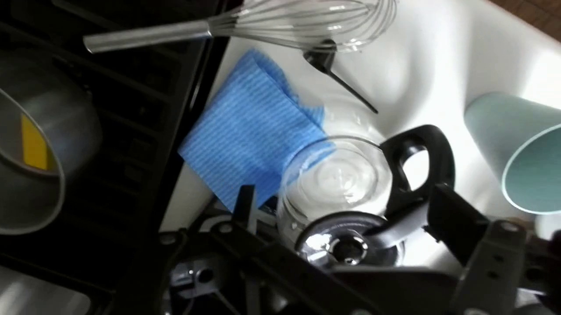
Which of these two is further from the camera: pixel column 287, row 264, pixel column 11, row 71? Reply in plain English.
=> Pixel column 11, row 71 lies farther out.
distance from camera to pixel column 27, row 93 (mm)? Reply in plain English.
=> Around 292 mm.
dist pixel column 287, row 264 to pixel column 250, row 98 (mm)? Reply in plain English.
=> It's about 290 mm.
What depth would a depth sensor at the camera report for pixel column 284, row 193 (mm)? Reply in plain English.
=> I'd say 425 mm.
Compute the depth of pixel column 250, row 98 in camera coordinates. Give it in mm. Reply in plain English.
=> It's 360 mm away.
